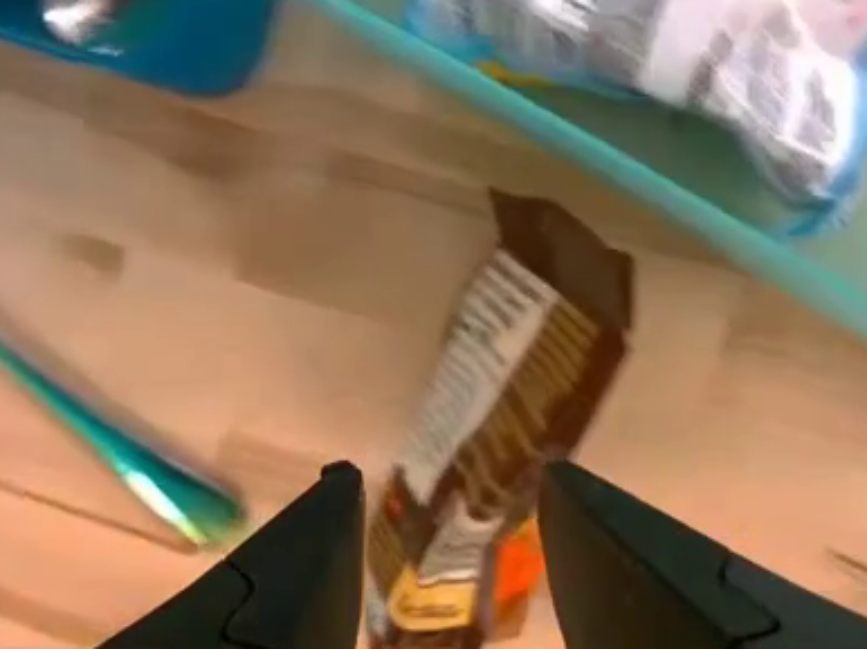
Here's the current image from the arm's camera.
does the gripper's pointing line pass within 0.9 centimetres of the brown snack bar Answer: no
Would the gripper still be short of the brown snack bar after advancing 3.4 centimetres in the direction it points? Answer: yes
